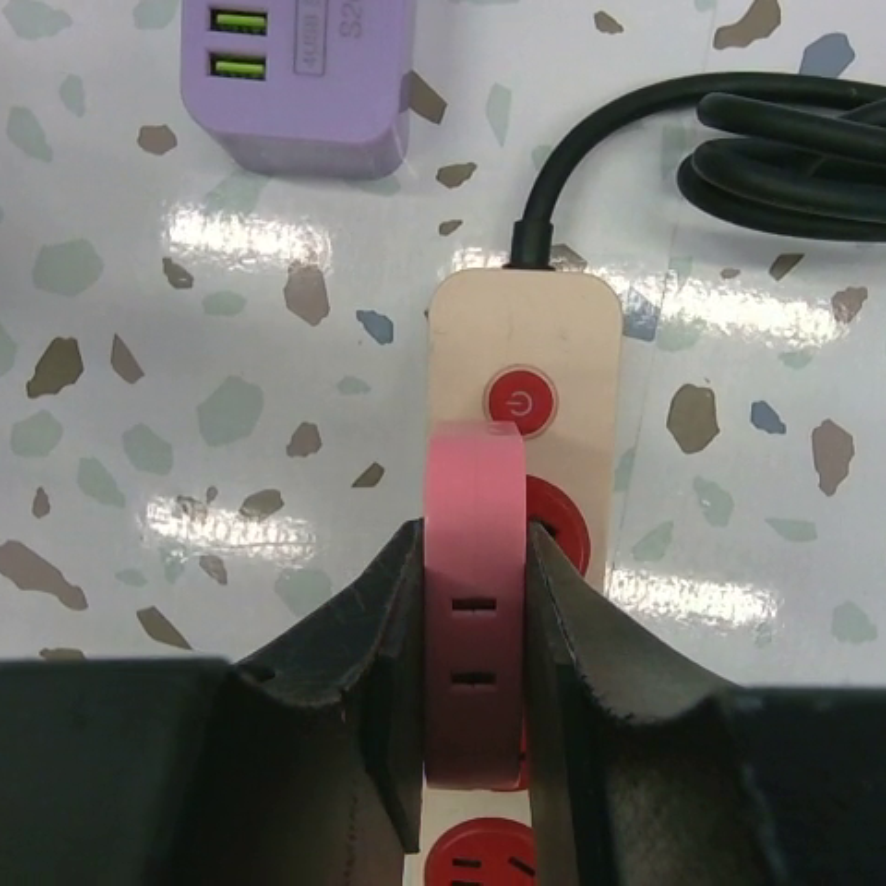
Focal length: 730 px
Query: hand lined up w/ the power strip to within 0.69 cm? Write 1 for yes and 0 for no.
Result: 0
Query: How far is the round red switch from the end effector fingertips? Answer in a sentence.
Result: The straight-line distance between the gripper tips and the round red switch is 4 cm.
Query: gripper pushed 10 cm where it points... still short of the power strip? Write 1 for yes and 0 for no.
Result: 0
